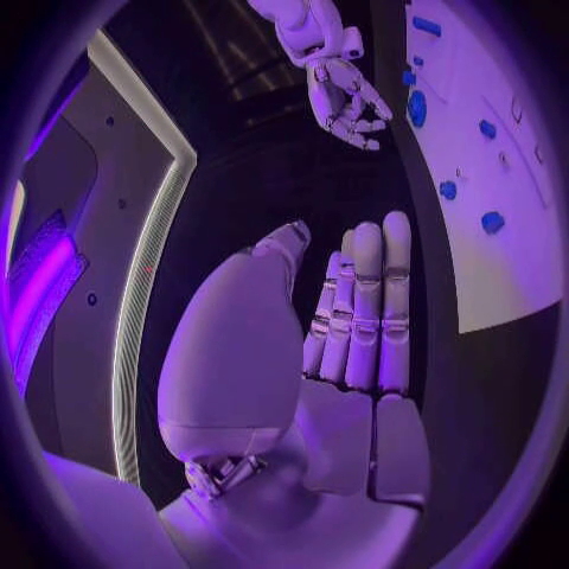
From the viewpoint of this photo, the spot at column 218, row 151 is 1.20 m away.
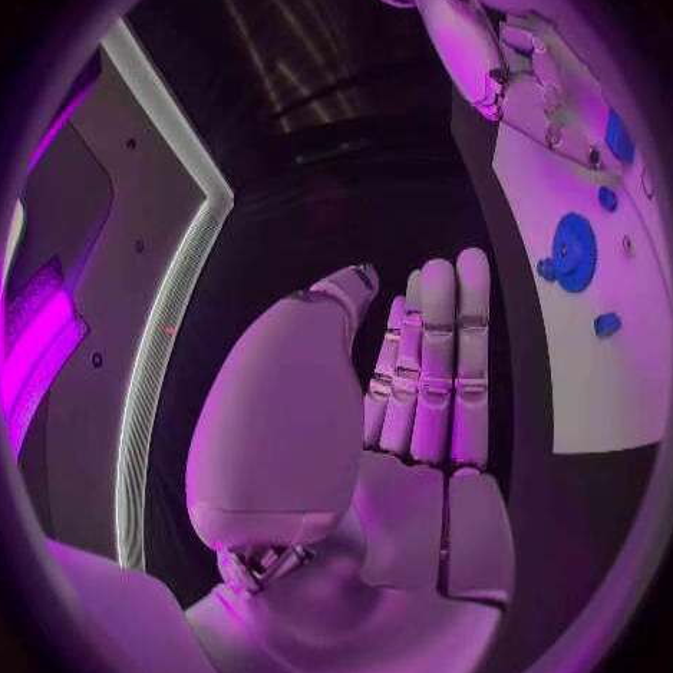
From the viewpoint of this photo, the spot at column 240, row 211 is 1.24 m away.
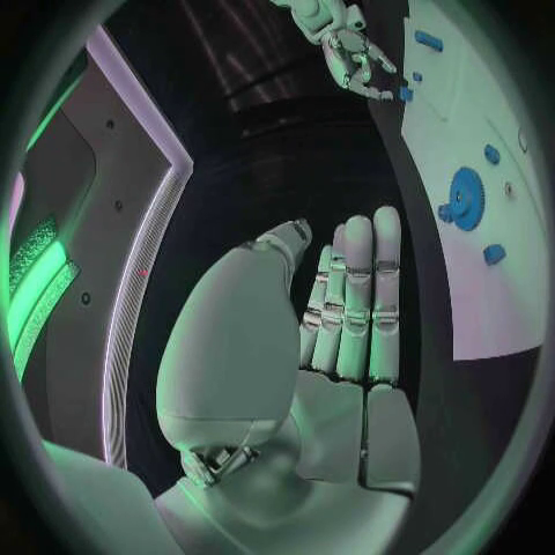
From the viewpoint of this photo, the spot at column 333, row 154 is 0.79 m away.
